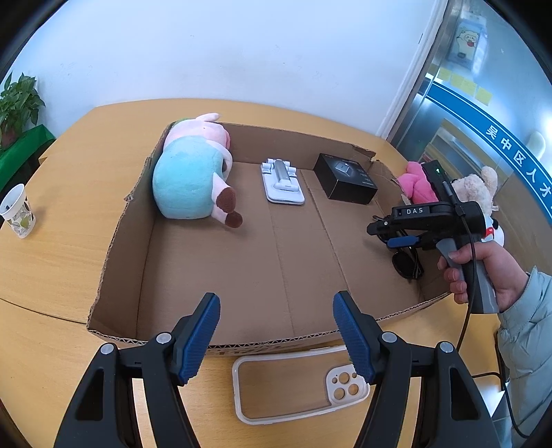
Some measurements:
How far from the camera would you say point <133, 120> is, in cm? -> 43.8 cm
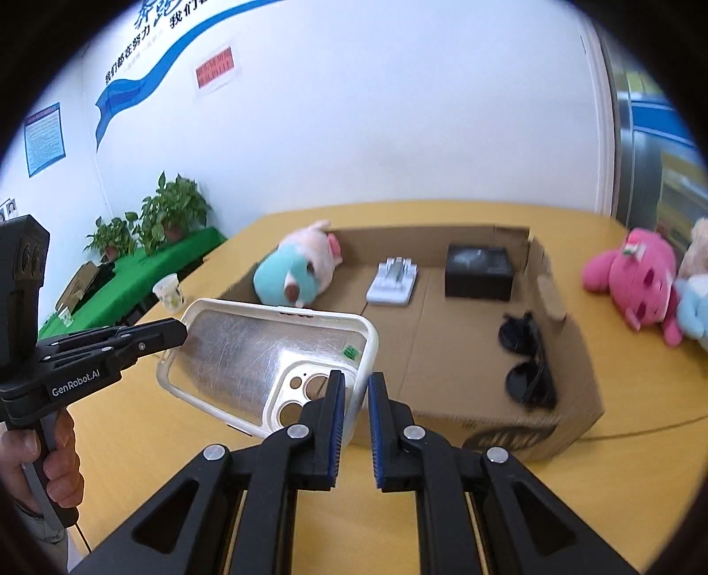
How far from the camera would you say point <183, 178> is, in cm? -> 110.0 cm
